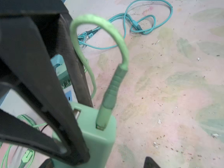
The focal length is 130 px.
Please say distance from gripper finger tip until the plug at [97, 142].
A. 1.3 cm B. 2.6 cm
B.
